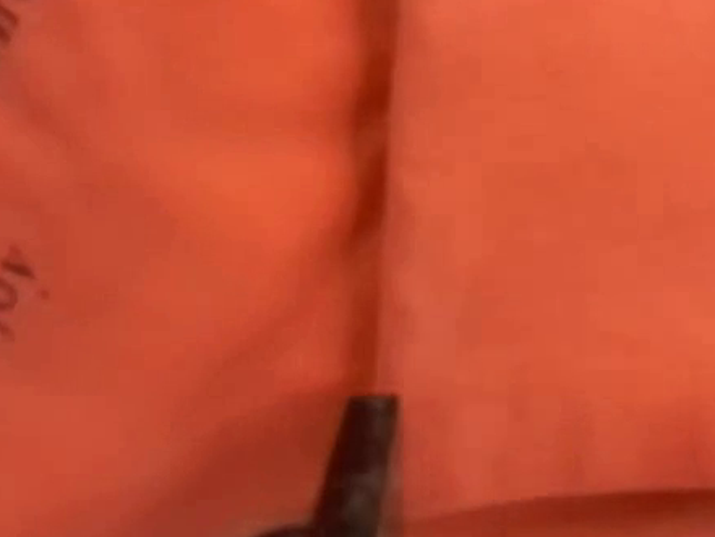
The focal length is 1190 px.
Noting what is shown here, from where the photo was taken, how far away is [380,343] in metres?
0.16

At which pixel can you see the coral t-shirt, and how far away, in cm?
[613,99], 15.4 cm

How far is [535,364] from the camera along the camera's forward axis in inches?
6.25

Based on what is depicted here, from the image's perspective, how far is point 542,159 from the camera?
0.15 meters

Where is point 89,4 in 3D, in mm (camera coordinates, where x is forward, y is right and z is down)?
(146, -31, -31)

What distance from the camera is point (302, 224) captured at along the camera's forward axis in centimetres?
15.8

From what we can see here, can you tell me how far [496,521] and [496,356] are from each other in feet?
0.09

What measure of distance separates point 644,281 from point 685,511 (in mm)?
38

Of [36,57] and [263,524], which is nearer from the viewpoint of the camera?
[36,57]

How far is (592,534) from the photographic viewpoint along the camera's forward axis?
6.70 inches

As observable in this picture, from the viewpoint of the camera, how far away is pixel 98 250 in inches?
6.12

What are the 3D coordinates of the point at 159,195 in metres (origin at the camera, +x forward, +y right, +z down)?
(0.155, -0.025, -0.009)

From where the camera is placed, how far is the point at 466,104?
0.15 metres

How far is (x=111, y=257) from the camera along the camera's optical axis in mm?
156

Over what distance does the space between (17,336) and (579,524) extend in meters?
0.08

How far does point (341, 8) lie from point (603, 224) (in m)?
0.04
